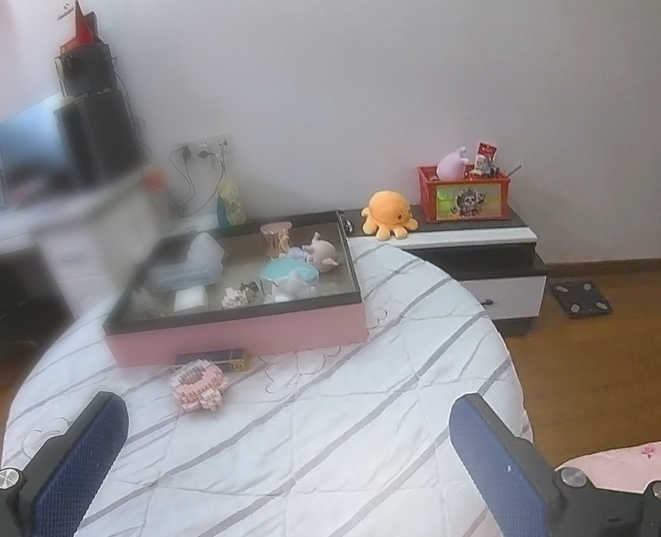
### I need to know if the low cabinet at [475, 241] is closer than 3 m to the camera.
Yep.

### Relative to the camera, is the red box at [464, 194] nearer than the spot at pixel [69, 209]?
Nope.

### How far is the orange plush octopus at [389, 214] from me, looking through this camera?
The photo places the orange plush octopus at [389, 214] at a depth of 1.30 m.

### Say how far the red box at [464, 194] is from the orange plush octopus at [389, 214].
The real-world distance between the red box at [464, 194] and the orange plush octopus at [389, 214] is approximately 0.30 m.

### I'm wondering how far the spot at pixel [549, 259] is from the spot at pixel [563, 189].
A straight line from the spot at pixel [563, 189] to the spot at pixel [549, 259] would be 0.34 m long.

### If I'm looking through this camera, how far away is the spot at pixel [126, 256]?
The scene depth at the spot at pixel [126, 256] is 1.29 m.

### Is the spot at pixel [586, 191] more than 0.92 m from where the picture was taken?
Yep.

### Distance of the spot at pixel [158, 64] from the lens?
The spot at pixel [158, 64] has a depth from the camera of 1.33 m.

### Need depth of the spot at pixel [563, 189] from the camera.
The camera is separated from the spot at pixel [563, 189] by 1.48 m.

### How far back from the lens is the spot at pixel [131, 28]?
From the lens, the spot at pixel [131, 28] is about 1.24 m away.

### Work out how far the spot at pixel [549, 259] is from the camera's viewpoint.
The range from the camera to the spot at pixel [549, 259] is 1.64 m.

